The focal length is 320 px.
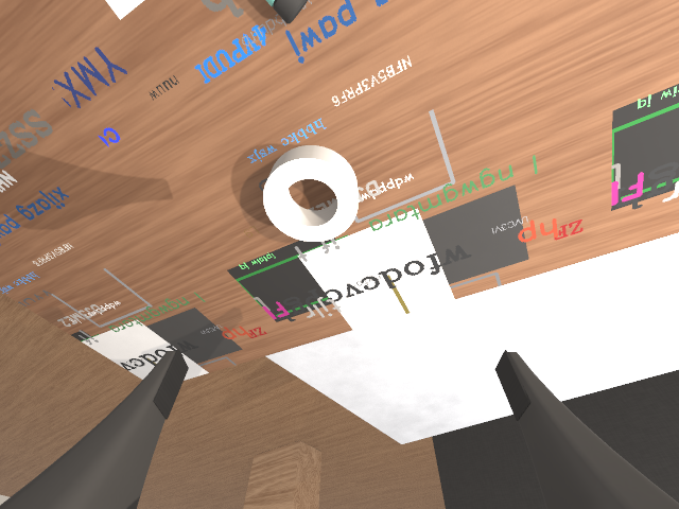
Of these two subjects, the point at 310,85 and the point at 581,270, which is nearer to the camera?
the point at 310,85

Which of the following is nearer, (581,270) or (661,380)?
(581,270)

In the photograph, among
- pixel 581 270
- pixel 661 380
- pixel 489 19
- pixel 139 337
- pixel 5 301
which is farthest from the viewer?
pixel 5 301

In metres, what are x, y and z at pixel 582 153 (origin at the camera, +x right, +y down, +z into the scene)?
(0.142, -0.059, 0.189)

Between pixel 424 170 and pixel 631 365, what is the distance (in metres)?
0.314

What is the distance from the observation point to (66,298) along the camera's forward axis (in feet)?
0.911

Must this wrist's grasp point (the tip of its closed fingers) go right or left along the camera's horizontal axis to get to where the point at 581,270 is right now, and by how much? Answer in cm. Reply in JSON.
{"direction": "right", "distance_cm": 18.4}

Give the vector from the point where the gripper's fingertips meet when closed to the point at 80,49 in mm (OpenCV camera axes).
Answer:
(-130, -137, 53)

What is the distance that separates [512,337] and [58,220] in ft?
1.238

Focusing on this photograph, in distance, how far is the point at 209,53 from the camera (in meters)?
0.162

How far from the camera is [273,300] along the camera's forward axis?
273 millimetres

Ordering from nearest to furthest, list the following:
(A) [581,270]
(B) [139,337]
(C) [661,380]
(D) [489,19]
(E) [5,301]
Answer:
(D) [489,19] → (A) [581,270] → (B) [139,337] → (C) [661,380] → (E) [5,301]

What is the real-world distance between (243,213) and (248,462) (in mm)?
2618

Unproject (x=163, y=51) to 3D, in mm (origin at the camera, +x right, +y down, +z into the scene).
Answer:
(-87, -101, 161)

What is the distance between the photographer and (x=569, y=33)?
15.3cm

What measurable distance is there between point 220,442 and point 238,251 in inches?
90.81

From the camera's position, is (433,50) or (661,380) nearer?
(433,50)

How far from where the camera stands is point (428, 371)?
1.109 ft

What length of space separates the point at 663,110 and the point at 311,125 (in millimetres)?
189

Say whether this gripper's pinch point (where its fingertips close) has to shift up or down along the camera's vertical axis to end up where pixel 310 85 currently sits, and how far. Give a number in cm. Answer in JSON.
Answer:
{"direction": "up", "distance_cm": 12.4}

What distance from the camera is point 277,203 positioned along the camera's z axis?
0.192 metres

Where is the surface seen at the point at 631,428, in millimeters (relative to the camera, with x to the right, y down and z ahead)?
(377, 225, 418)

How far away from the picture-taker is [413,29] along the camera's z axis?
154mm

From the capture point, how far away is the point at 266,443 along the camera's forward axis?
207.4 cm

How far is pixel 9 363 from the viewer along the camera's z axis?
154.9cm

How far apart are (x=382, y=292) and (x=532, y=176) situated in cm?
13.2

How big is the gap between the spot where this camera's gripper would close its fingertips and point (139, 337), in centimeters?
28.2
